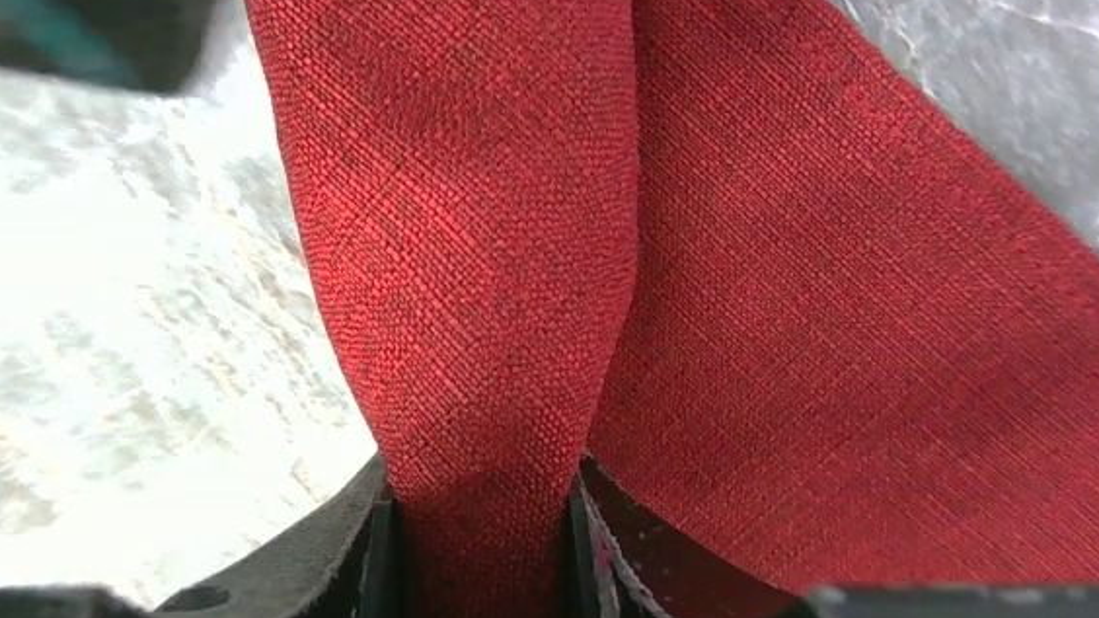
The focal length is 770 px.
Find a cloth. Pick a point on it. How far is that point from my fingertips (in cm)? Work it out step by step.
Where the fingertips would meet: at (483, 455), depth ≈ 14.9 cm
Cloth: at (628, 211), depth ≈ 10.9 cm
Ahead = object depth − fingertip depth = 10.9 − 14.9 = -4.0 cm
Right of the fingertips ≈ 2.1 cm
Down from the fingertips ≈ -4.0 cm
Total distance = √(ahead² + right² + down²) = √((-4.0)² + 2.1² + (-4.0)²) = 6.0 cm
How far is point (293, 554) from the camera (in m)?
0.09
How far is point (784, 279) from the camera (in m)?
0.13
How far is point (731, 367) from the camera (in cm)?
13.8
